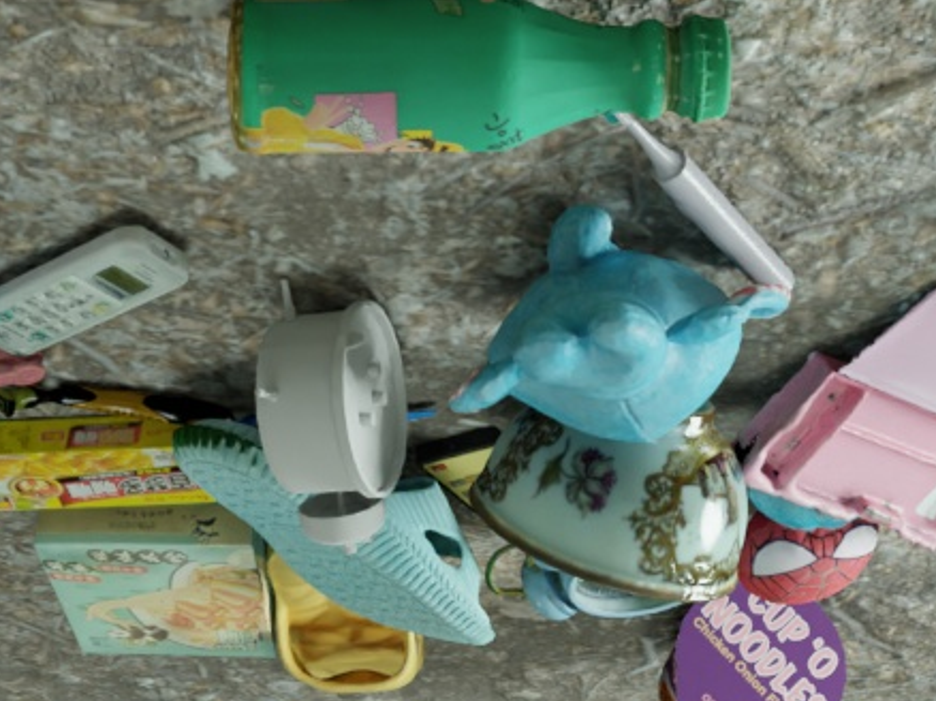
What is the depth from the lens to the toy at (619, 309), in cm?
97.7
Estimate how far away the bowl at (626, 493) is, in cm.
110.2
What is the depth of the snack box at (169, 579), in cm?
133.7
